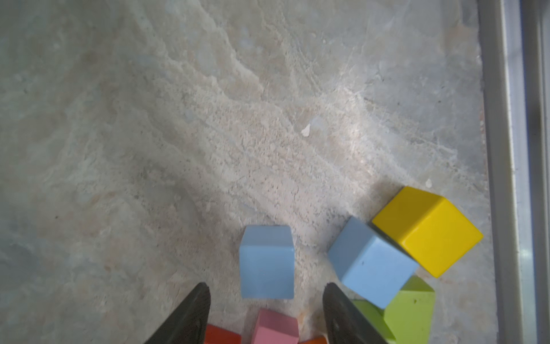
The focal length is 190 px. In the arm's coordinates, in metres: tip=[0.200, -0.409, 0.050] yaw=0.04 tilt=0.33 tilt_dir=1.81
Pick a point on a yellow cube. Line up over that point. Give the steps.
Yellow cube: pixel (425, 229)
Going straight down, the gripper lands at: (268, 280)
Gap right in the picture: about 0.078 m
Gap up in the picture: about 0.028 m
Picture right, in the arm's axes = (cos(yaw), sin(yaw)) = (cos(0.04), sin(0.04)) = (0.999, 0.040)
Picture up, in the arm's axes = (-sin(yaw), cos(yaw)) = (-0.040, 0.999)
Move = gap right * picture right + gap up * picture up = 0.078 * (0.999, 0.040) + 0.028 * (-0.040, 0.999) = (0.077, 0.031) m
Target = tip + move = (0.200, -0.409) + (0.077, 0.031) = (0.277, -0.378) m
Distance to move = sqrt(0.077^2 + 0.031^2) = 0.083 m
Lined up before moving (within 0.02 m)? 0.083 >= 0.02, so no
